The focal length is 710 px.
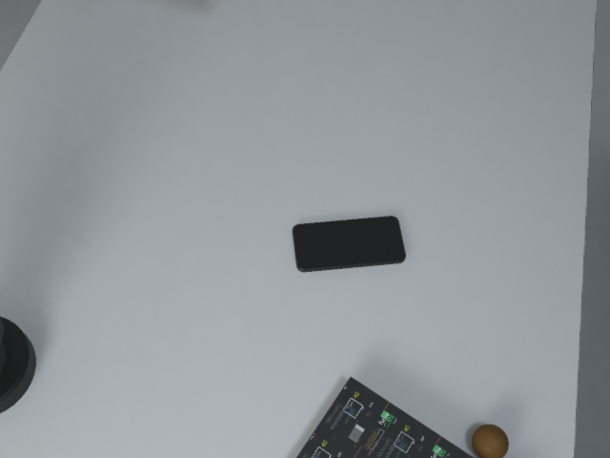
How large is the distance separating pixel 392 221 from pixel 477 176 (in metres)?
0.15

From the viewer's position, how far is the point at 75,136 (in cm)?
100.2

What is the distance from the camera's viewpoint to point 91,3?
113.2cm

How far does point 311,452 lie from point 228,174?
1.310 ft

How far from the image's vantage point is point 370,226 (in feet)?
3.06

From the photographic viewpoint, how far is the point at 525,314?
88.7 cm

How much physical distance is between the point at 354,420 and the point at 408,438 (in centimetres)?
6.2

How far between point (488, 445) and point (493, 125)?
46.9 centimetres

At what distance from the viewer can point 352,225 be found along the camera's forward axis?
0.93 metres

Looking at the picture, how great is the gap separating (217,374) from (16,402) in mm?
234

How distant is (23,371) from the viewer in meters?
0.80

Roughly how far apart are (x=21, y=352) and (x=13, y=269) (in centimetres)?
13.6

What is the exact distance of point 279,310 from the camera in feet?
2.89

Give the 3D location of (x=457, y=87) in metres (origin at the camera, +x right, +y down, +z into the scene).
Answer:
(0.228, -0.212, 1.063)

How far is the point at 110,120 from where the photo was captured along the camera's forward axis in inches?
40.07

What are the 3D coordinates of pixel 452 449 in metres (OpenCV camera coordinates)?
(0.160, 0.239, 0.770)

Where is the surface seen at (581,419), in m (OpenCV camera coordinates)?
(0.557, 0.382, 1.434)

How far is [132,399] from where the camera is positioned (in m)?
0.82
